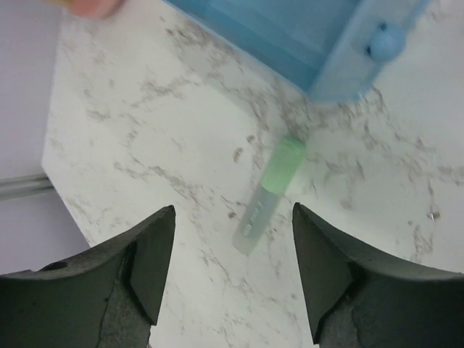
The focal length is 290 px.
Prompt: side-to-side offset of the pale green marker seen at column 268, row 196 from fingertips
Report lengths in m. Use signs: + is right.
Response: 0.029

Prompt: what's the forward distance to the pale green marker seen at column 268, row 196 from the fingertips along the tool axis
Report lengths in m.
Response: 0.056

